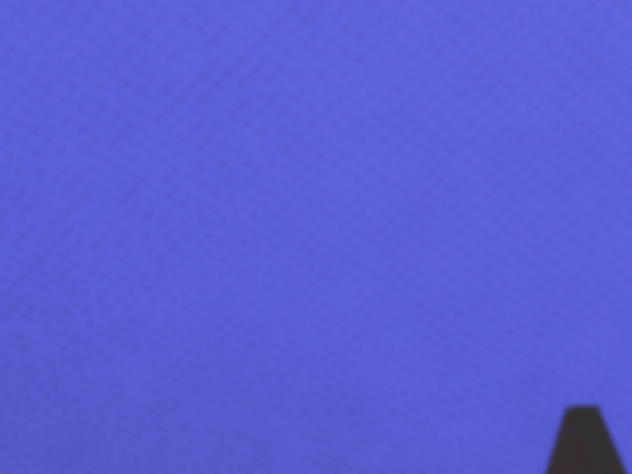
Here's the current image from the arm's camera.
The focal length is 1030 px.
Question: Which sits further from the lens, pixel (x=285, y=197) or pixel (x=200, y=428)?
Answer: Pixel (x=200, y=428)

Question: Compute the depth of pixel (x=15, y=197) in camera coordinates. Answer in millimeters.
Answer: 510 mm

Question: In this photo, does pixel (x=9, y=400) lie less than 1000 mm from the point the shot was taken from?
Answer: Yes

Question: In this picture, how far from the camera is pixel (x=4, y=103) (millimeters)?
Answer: 470 mm

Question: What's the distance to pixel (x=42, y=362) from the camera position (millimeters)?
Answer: 598 mm

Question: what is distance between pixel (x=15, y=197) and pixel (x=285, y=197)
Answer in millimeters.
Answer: 139 mm

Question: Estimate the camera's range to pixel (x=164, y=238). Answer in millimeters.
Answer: 541 mm

